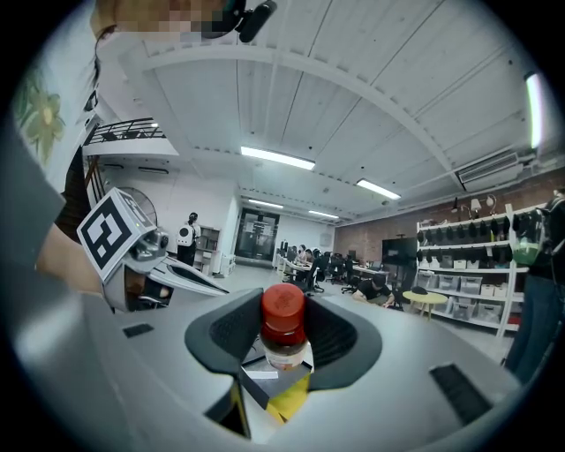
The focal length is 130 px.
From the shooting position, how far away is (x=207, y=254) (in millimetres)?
3028

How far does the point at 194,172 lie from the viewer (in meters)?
3.60

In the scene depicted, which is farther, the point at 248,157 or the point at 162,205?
the point at 162,205

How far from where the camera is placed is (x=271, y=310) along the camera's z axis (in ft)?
0.27

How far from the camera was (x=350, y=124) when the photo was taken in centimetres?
149.9

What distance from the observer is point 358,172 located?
256.4 centimetres

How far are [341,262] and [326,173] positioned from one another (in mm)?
3376

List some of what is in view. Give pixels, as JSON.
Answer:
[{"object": "bottle", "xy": [284, 326]}]

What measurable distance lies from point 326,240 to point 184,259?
4.72m

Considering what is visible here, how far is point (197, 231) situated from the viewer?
9.241ft

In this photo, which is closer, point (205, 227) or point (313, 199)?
point (205, 227)

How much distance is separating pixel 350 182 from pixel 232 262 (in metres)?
4.21

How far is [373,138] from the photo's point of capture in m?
1.60

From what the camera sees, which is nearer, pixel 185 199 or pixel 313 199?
pixel 185 199

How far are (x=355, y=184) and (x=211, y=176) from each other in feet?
13.54

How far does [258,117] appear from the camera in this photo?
166.4cm

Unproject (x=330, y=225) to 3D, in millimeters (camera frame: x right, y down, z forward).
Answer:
(1971, 149, 5283)

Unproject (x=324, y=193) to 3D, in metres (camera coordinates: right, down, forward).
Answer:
(1.290, -0.874, 3.959)
